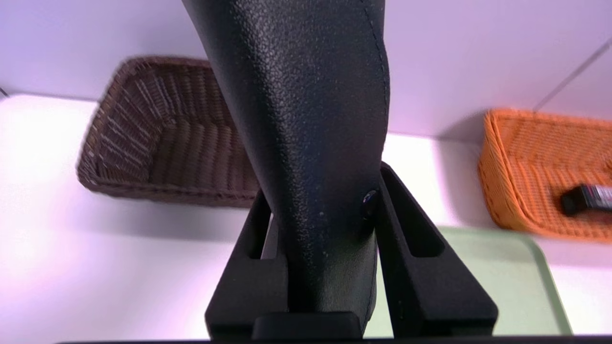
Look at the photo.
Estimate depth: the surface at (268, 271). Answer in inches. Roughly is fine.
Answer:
Approximately 3 in
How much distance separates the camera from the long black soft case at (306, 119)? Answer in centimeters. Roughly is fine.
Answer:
Approximately 6 cm
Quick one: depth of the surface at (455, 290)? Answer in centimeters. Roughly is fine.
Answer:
Approximately 7 cm
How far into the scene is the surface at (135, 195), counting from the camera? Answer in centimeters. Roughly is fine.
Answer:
Approximately 31 cm
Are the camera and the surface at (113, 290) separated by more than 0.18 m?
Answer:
Yes
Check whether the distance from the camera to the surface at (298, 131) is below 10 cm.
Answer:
Yes
